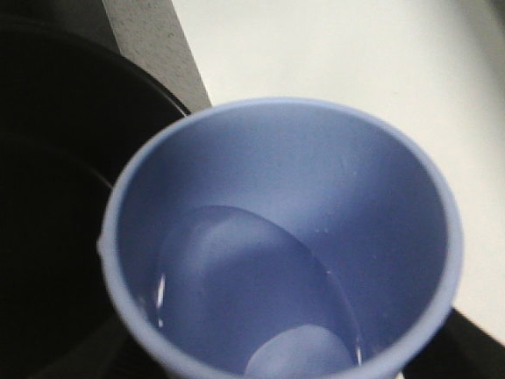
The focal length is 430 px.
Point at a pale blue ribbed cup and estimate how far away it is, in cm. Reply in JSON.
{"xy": [319, 168], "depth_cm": 15.6}
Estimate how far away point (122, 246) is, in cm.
10.5
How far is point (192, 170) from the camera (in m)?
0.141
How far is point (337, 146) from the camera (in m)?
0.149
